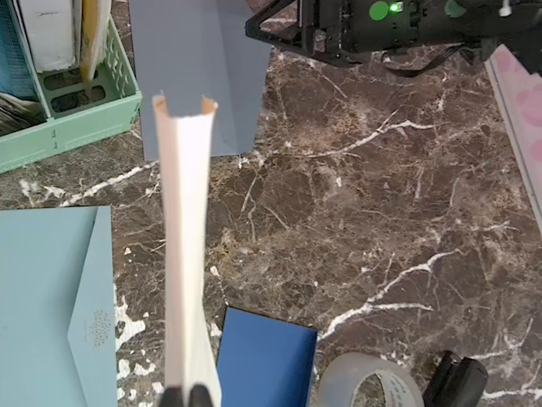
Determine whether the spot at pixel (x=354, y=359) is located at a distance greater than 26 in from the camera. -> Nope
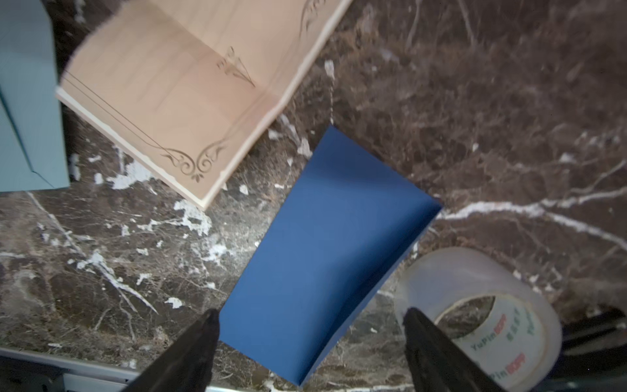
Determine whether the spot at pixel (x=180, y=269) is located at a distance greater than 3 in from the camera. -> Yep
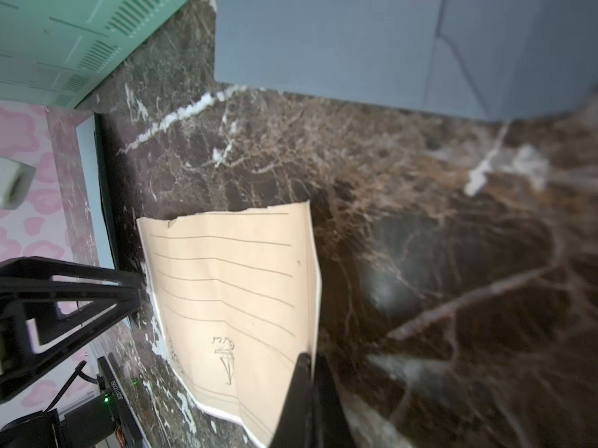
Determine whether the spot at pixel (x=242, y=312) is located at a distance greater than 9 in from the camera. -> Nope
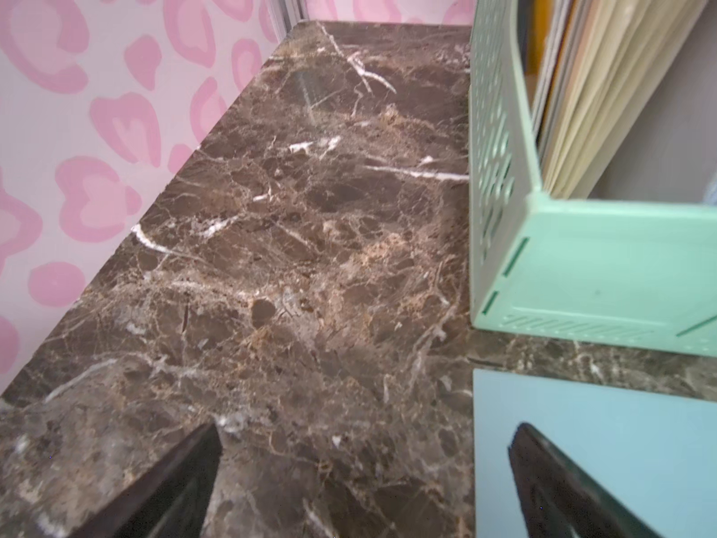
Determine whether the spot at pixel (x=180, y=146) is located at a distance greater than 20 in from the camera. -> Nope
